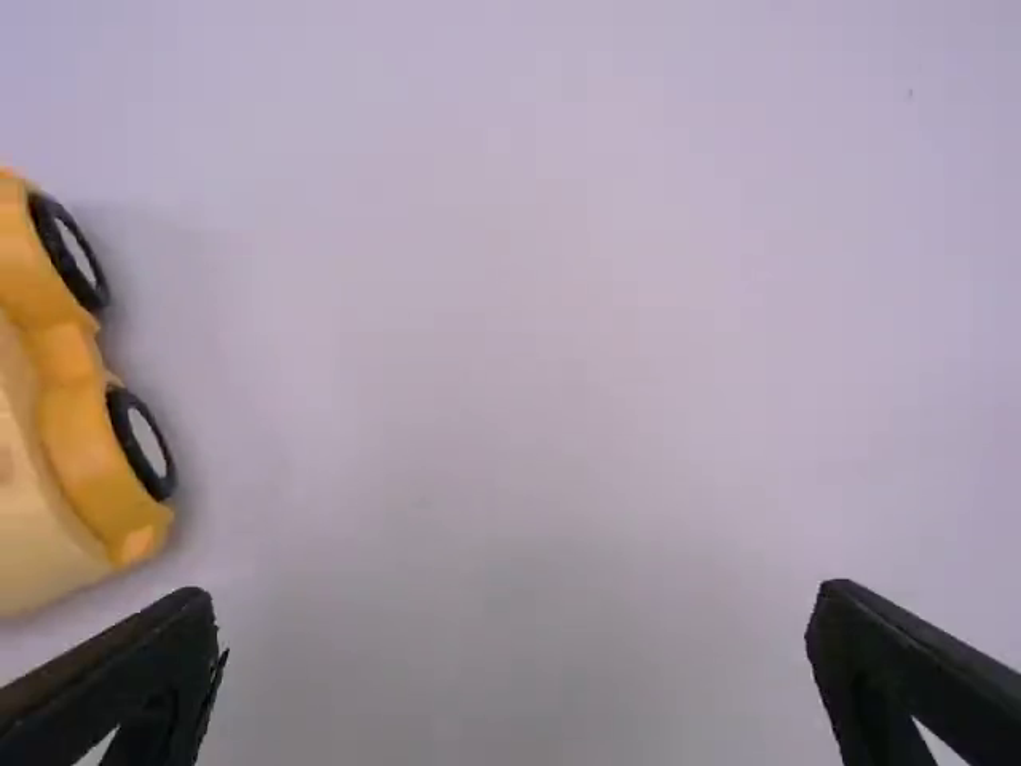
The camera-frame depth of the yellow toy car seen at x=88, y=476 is 12 cm.
